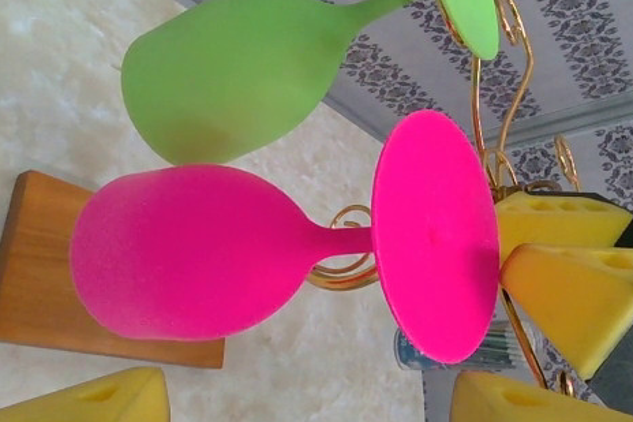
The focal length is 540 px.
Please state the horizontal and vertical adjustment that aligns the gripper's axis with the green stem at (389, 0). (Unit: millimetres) To center the green stem at (389, 0) on the tool axis, the gripper moves 32 millimetres to the right and 49 millimetres up.
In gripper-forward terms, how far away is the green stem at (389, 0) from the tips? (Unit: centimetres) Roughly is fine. Around 17 centimetres to go.
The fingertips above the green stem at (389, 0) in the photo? No.
